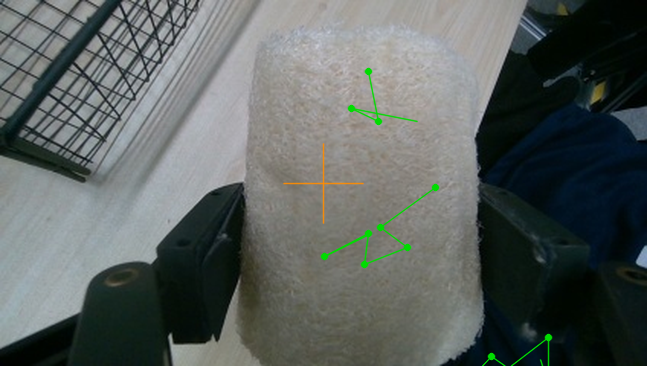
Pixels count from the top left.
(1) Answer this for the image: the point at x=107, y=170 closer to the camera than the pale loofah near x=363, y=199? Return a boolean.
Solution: False
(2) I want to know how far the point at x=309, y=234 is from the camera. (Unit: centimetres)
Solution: About 7.4 centimeters.
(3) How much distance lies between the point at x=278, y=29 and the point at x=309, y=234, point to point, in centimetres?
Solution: Around 18.0 centimeters.
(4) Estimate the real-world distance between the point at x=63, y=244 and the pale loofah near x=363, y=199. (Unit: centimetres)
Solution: ~16.7 centimeters
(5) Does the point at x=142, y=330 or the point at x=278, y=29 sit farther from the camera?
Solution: Probably the point at x=278, y=29.
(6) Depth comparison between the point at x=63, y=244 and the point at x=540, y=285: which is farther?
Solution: The point at x=63, y=244, it's more distant.
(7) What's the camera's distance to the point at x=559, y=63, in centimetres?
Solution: Looks like 47.0 centimeters.
